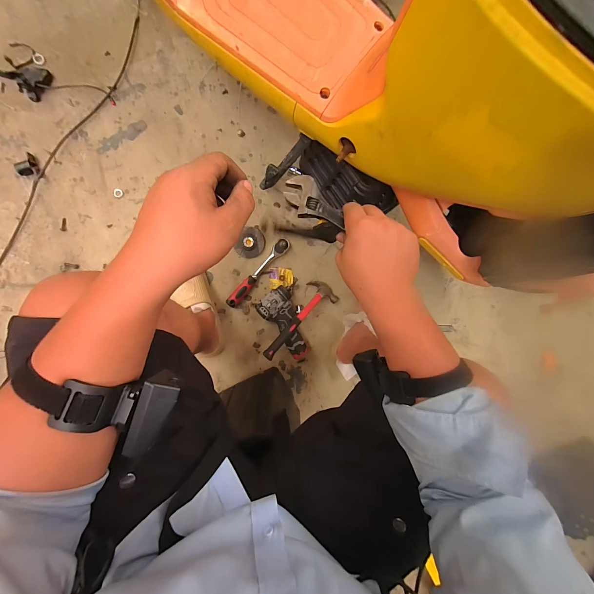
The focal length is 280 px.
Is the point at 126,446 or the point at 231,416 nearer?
the point at 126,446

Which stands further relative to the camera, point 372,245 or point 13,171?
point 13,171

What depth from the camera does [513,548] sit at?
0.214 m

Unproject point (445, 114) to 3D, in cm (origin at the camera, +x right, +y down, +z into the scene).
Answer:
(18.4, -22.6, 34.5)

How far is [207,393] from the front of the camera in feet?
1.186

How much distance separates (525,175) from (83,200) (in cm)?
98.2

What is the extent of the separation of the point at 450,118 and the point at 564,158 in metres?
0.130

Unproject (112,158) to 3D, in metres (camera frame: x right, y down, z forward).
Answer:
(-0.516, -0.387, 0.776)

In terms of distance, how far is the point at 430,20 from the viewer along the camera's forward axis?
0.956 feet

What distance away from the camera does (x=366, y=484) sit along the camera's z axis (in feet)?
1.208

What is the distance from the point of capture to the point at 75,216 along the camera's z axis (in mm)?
766

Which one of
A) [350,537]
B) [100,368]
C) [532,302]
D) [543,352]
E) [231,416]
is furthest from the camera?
[543,352]

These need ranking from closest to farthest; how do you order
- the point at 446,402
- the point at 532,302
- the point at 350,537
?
the point at 446,402
the point at 350,537
the point at 532,302

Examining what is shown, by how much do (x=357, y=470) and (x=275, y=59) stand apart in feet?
2.390

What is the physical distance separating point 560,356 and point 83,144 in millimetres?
1967

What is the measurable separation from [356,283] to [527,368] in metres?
1.356

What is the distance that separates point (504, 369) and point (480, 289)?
1.304ft

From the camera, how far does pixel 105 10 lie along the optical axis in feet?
2.558

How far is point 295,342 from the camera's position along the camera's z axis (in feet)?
2.663

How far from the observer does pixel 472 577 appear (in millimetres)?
213

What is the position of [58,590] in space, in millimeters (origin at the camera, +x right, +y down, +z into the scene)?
(-172, 211, 200)

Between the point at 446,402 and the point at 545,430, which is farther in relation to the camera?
the point at 545,430

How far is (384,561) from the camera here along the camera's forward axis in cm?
33.1
